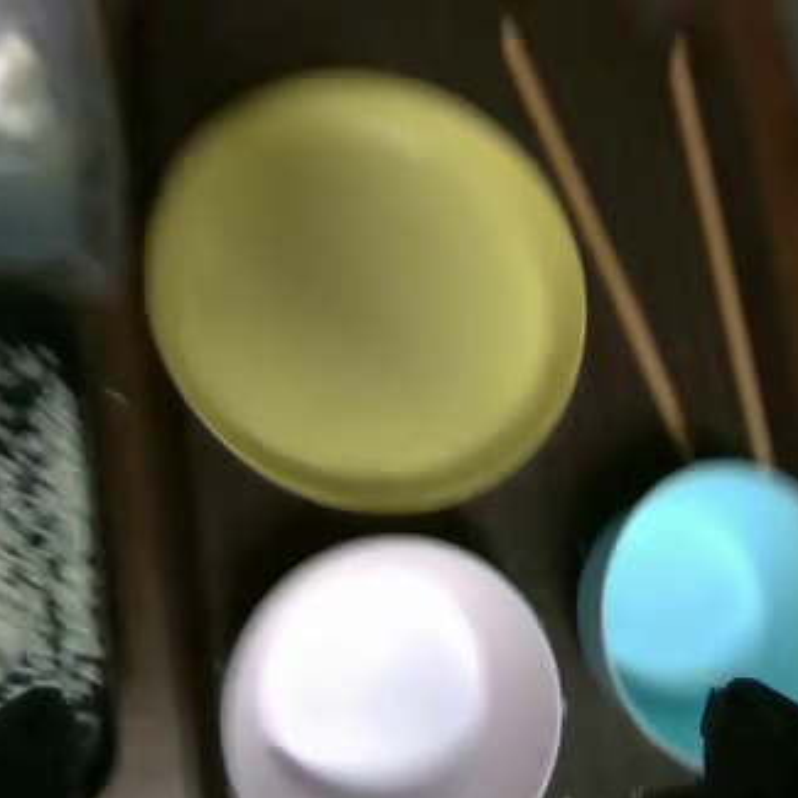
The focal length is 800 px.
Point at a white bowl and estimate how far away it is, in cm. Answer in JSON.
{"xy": [386, 701], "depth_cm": 31.0}
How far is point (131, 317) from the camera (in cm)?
32.2
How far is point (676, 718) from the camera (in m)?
0.34
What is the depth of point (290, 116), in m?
0.34
